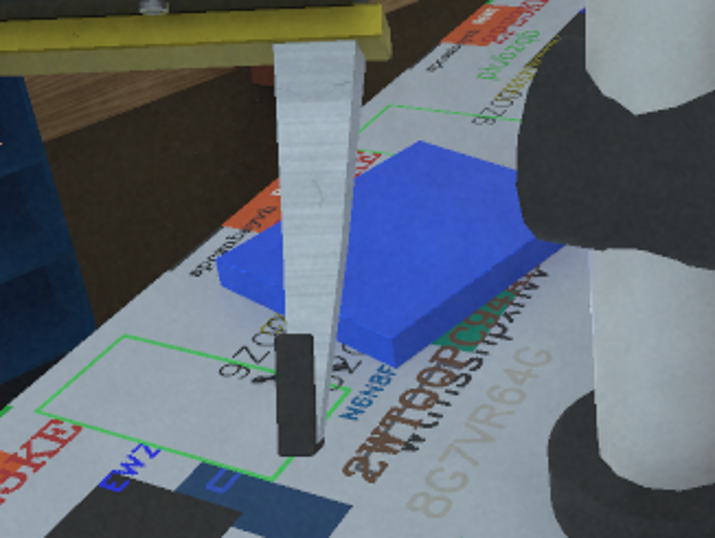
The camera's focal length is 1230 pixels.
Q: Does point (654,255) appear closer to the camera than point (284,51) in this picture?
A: No.
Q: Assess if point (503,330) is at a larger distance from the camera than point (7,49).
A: Yes.
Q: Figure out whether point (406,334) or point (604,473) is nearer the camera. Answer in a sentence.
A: Point (604,473) is closer to the camera.
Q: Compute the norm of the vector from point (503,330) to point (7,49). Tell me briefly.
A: Looks like 0.525 m.
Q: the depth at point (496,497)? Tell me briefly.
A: 0.597 m, roughly.
